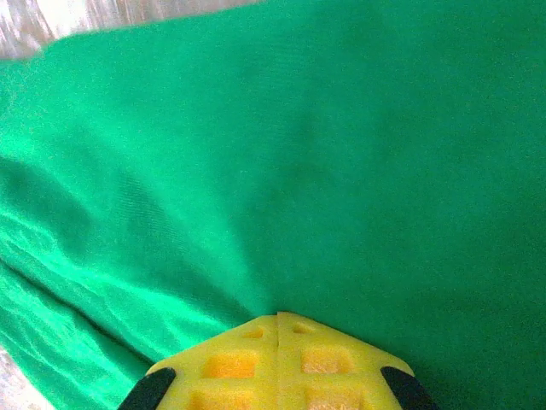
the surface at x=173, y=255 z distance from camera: 10.5 cm
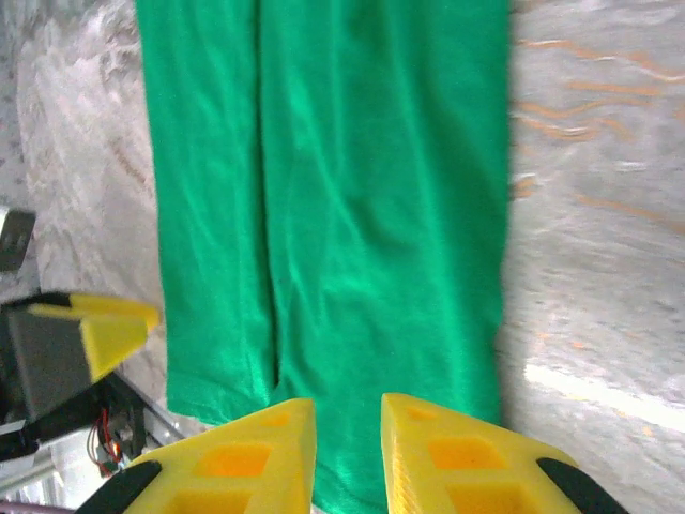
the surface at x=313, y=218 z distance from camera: 18.1 cm
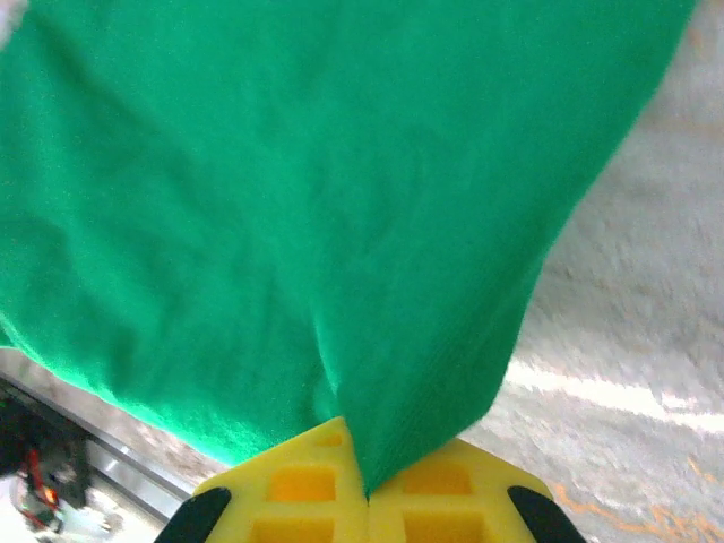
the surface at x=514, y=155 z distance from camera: 12.3 cm
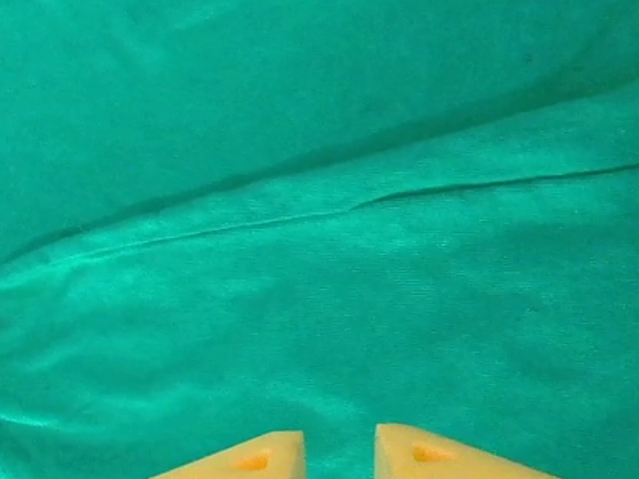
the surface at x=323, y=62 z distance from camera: 17.3 cm
